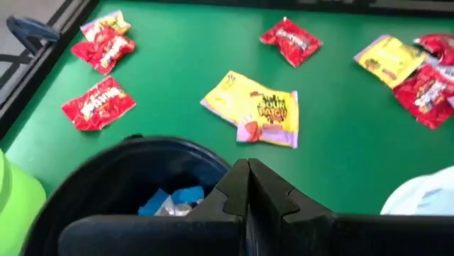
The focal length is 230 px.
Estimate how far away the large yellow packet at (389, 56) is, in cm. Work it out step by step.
Physical size ≈ 7.4 cm
Edge pixels: (371, 43), (411, 72)
Size in the image = √((411 − 371)² + (72 − 43)²) = 49 px
Depth = focal length × physical size / size in the image = 230 × 7.4 / 49 = 34.7 cm
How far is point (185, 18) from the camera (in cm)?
42.3
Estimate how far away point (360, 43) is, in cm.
37.8
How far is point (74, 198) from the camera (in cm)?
16.9
